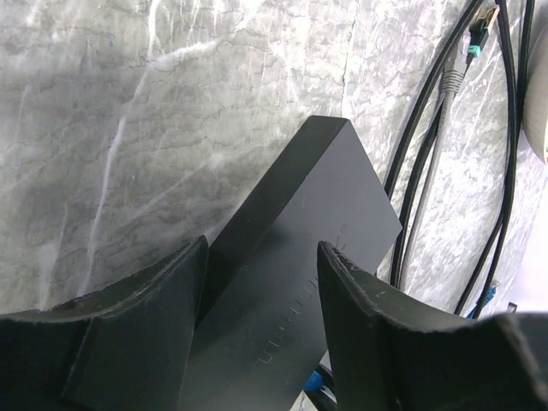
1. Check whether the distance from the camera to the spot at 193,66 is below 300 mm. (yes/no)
Yes.
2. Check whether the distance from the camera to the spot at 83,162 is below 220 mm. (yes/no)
Yes.
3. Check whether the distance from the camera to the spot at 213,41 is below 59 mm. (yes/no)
No.
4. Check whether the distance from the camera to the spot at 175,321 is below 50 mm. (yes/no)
No.
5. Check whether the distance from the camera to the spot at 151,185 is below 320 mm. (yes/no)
Yes.
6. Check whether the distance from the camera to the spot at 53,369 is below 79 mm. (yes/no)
Yes.
